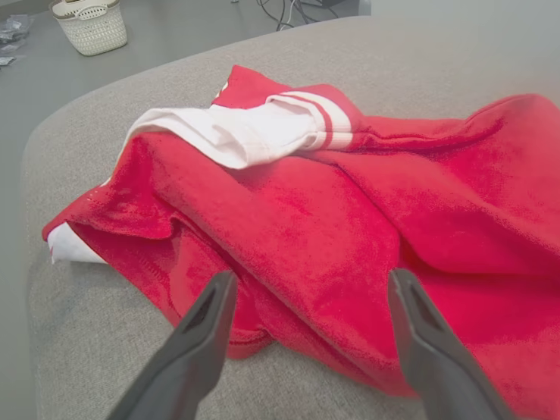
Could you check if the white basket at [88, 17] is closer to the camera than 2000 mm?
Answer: Yes
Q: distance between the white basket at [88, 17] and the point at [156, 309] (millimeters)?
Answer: 1443 mm
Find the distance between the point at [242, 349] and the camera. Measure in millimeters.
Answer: 167 mm
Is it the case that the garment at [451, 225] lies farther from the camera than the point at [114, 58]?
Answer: No
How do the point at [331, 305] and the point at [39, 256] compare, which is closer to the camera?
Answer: The point at [331, 305]
